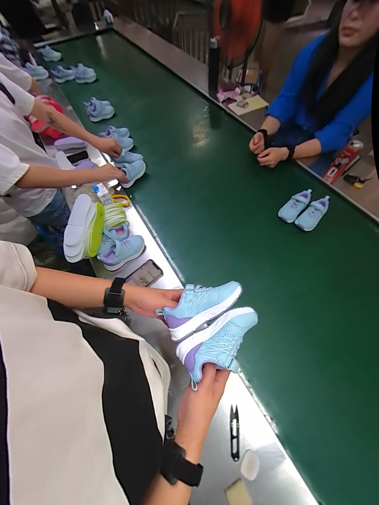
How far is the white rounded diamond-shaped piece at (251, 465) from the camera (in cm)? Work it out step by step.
Endpoints: (253, 451), (246, 479)
Physical span: about 6.7 cm
Span in pixels = sqrt((253 - 246)^2 + (479 - 451)^2) = 29 px
Focal length: about 190 px
Depth = focal length * physical span / span in pixels = 190 * 6.7 / 29 = 43.9 cm
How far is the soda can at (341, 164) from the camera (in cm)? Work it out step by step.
Endpoints: (324, 179), (362, 142)
Physical span: about 22.6 cm
Span in pixels = sqrt((362 - 324)^2 + (179 - 142)^2) = 53 px
Depth = focal length * physical span / span in pixels = 190 * 22.6 / 53 = 81.0 cm
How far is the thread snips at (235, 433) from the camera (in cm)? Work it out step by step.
Endpoints: (232, 405), (234, 461)
Physical span: about 13.9 cm
Span in pixels = sqrt((234 - 232)^2 + (461 - 405)^2) = 56 px
Depth = focal length * physical span / span in pixels = 190 * 13.9 / 56 = 47.2 cm
